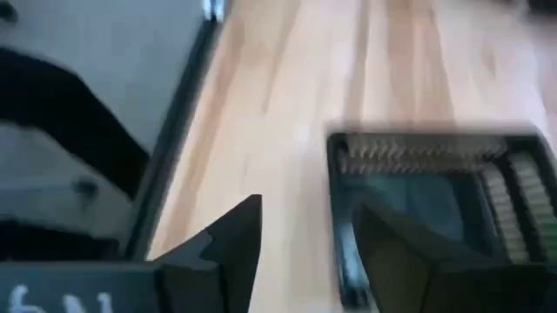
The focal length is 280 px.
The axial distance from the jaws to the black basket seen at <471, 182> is 12 cm.
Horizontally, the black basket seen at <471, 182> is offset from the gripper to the right.
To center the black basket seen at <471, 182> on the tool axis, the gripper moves 15 cm to the right and 5 cm down.
